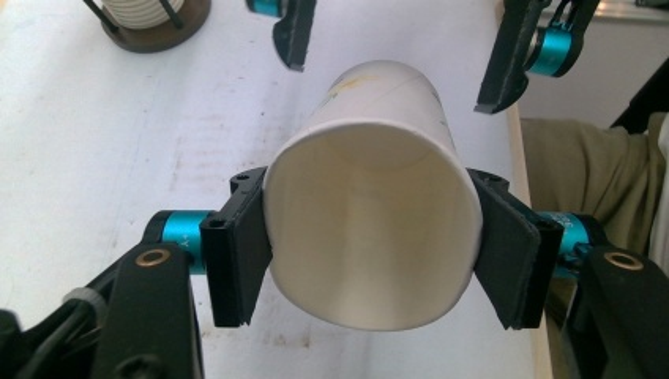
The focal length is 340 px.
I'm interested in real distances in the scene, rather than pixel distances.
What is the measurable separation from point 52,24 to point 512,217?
0.46 meters

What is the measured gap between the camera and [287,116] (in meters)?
0.29

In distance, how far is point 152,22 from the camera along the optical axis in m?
0.32

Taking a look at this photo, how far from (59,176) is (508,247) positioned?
1.116 feet

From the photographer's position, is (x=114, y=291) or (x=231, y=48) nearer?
(x=114, y=291)

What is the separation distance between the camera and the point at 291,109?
0.947 feet

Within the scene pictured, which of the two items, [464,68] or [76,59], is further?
[76,59]

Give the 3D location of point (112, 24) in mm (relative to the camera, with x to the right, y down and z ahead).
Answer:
(-212, -157, 324)

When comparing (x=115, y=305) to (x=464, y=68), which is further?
(x=464, y=68)

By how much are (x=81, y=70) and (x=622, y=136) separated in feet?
1.75

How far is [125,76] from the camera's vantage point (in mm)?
317

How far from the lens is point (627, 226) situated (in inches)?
11.78

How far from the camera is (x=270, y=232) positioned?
97 millimetres

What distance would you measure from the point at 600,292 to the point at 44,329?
0.10 meters

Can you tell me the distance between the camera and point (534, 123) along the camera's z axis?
13.87 inches

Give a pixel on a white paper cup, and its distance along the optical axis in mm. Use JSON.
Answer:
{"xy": [379, 207], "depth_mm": 138}

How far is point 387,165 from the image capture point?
0.15 meters

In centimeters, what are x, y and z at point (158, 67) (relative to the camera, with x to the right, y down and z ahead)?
(-16.5, -11.4, 31.8)
